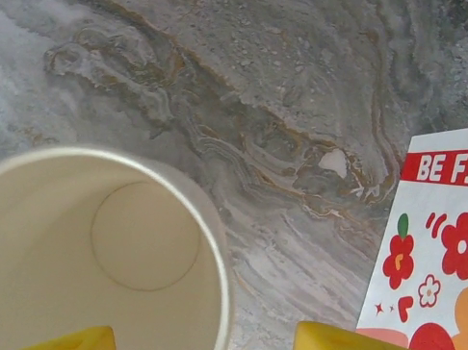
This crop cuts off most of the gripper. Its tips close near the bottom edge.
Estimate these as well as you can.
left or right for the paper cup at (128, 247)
The answer is left.

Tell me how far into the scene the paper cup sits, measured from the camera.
It's 21.8 centimetres away.

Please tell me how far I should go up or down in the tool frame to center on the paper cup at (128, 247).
Move 4.6 centimetres down.

